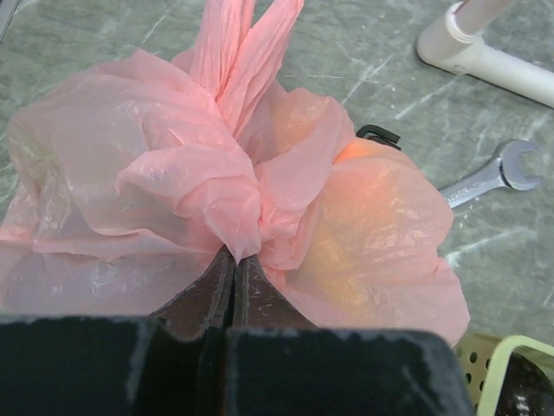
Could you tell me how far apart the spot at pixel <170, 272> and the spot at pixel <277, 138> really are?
Around 9.4 cm, point to point.
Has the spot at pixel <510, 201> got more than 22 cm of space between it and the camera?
Yes
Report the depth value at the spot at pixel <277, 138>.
It's roughly 20.6 cm from the lens.
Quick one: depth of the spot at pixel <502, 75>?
The camera is 33.6 cm from the spot at pixel <502, 75>.
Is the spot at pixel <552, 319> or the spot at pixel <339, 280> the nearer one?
I'd say the spot at pixel <339, 280>.
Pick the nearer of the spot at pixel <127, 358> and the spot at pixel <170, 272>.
Going with the spot at pixel <127, 358>.
